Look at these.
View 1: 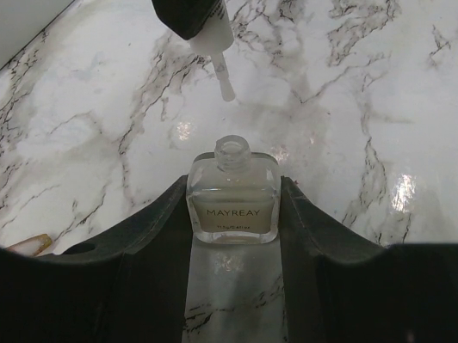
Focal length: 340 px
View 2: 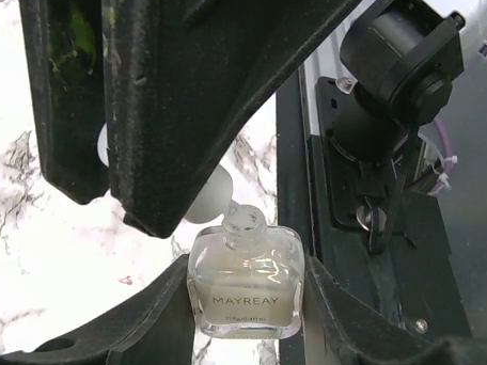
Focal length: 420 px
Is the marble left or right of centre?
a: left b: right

a: left

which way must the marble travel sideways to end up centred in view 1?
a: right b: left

b: left

